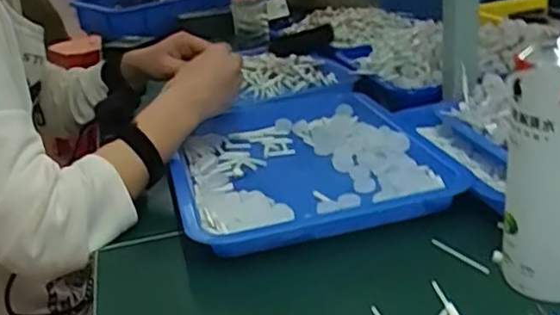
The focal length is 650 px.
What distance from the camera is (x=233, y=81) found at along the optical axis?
73.8 cm

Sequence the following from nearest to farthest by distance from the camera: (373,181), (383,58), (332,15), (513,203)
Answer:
(513,203) < (373,181) < (383,58) < (332,15)

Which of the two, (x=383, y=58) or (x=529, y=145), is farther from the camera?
(x=383, y=58)

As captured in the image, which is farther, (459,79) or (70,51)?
(70,51)

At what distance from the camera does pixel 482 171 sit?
64.7 cm

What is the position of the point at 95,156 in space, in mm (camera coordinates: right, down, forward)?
(-178, -1, 626)

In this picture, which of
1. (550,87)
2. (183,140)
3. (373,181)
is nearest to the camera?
(550,87)

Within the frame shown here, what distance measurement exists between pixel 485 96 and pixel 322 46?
0.43 metres

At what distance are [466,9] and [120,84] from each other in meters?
0.54

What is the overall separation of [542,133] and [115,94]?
0.70 meters

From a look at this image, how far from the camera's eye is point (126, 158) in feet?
2.14

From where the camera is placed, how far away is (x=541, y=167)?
43.2 centimetres

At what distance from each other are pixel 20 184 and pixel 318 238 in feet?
0.85

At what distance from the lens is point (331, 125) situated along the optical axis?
81.7 cm

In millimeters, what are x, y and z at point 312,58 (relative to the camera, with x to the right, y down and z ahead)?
(52, -158, 1041)

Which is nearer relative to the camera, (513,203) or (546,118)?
(546,118)

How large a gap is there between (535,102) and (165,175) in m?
0.38

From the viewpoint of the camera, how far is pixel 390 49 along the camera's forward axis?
0.92 meters

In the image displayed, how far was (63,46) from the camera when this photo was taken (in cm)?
273.9

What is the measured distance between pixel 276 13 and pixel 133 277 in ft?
2.88

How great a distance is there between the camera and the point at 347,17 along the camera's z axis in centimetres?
119.9

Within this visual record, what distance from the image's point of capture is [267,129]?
2.707 ft

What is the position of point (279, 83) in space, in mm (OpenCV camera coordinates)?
(-1, -118, 1030)
